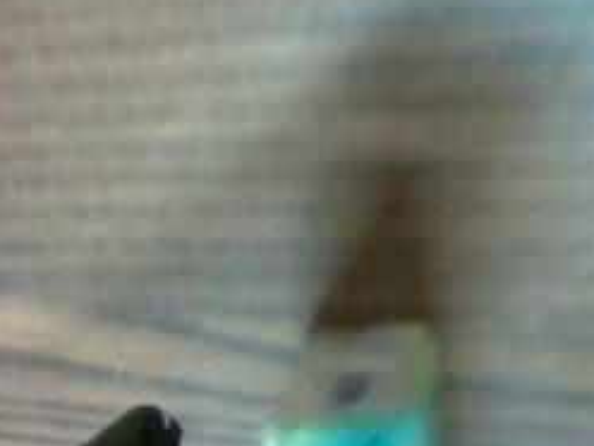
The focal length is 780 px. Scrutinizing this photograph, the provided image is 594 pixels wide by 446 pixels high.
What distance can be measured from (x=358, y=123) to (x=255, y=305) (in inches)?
1.78

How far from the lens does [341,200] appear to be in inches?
6.49

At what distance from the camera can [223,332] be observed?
176mm

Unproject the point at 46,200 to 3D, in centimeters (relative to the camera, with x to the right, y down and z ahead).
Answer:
(-5.3, -0.5, 18.1)

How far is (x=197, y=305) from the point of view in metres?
0.176

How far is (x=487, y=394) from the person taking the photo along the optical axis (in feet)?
0.538

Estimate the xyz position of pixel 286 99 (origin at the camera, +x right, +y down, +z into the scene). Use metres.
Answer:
(-0.002, -0.026, 0.164)

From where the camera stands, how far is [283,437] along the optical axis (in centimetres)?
11.8

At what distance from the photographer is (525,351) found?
0.526 feet

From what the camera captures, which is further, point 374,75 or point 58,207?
point 58,207

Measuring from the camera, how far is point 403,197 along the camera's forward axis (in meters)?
0.162

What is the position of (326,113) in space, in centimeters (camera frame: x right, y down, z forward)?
(0.7, -2.3, 16.3)

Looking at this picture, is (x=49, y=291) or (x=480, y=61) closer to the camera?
(x=480, y=61)

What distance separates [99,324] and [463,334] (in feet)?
0.261

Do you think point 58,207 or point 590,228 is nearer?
point 590,228

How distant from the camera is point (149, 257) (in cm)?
17.7

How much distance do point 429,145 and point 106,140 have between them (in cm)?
6.9

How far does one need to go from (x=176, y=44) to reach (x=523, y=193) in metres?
0.079

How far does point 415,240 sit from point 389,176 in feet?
0.048

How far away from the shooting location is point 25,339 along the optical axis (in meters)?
0.187
